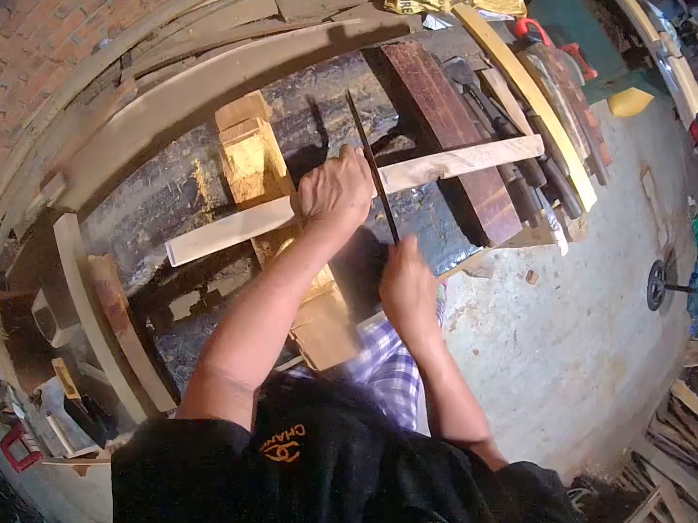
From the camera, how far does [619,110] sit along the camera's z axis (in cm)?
117.2

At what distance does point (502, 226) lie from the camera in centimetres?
40.6

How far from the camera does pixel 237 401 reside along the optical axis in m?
0.225

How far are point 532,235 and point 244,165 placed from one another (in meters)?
0.667

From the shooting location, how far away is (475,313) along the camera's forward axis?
1.155m

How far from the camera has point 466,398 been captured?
320 millimetres

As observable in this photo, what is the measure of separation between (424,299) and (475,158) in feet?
0.706

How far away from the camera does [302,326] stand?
38.8 centimetres

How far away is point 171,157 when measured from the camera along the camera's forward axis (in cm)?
38.9

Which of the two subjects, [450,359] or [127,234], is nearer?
[450,359]

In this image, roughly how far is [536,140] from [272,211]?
0.417 meters

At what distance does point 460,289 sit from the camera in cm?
113.4

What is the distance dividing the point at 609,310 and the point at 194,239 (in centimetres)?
197.7

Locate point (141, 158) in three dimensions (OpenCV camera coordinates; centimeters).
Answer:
(-63.7, -30.1, 69.4)

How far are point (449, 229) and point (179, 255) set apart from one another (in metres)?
0.393

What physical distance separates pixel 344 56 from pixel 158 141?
616mm

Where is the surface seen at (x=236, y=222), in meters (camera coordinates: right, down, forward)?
(-0.141, -0.048, 0.350)

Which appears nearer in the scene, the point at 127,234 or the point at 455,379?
the point at 455,379

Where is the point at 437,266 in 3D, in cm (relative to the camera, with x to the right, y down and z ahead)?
(13.5, 0.8, 43.6)

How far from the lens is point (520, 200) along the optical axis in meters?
0.416
